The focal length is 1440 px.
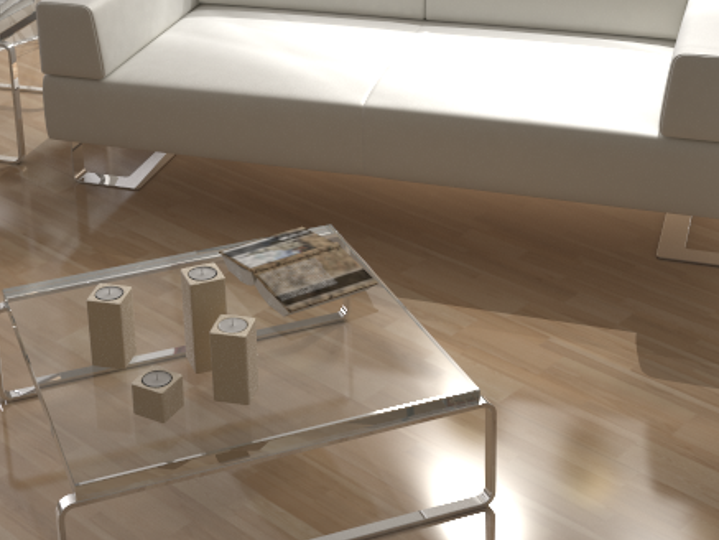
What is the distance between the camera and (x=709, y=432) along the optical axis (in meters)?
2.98

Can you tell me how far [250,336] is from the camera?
8.43ft

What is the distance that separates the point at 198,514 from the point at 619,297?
3.90 ft

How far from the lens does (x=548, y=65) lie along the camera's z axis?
11.9ft

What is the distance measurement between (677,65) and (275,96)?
967 millimetres

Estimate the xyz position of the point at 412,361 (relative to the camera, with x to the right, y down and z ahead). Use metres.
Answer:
(0.09, 0.16, 2.73)

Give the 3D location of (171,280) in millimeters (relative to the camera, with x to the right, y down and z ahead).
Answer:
(-386, 22, 2998)

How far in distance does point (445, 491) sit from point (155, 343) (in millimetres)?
602

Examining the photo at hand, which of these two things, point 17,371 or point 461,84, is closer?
point 17,371

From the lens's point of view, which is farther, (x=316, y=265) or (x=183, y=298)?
(x=316, y=265)

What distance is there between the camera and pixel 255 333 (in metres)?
2.60

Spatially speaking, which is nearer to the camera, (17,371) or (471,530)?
(471,530)

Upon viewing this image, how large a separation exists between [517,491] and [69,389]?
0.85 m

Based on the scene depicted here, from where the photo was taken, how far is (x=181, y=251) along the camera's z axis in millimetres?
3651

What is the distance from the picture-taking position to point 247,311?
114 inches

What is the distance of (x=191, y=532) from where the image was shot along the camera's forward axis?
271cm

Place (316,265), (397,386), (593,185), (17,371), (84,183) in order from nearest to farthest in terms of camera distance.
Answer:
(397,386)
(316,265)
(17,371)
(593,185)
(84,183)

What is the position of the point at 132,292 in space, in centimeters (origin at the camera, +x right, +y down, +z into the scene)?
(-46, 5, 296)

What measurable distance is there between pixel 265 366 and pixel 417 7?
1574mm

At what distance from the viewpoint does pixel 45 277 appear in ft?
11.6

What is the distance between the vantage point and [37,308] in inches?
114

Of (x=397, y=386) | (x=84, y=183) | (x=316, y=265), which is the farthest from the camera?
(x=84, y=183)

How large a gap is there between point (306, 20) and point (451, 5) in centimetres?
40
